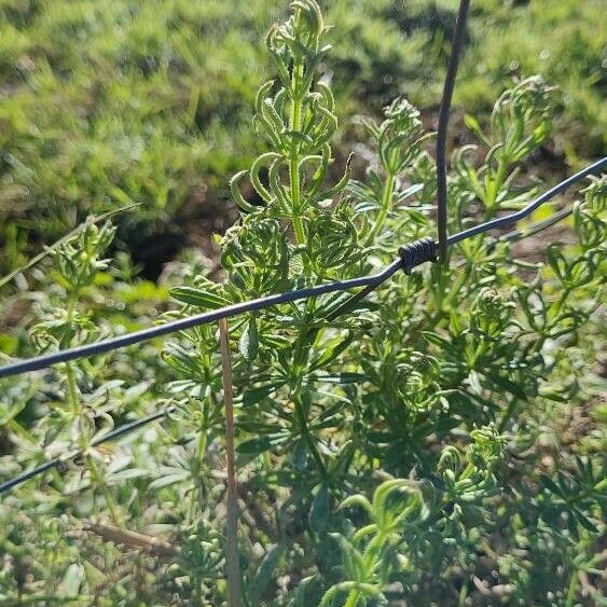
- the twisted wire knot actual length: 2.3 centimetres.
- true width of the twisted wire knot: 1.3 centimetres.
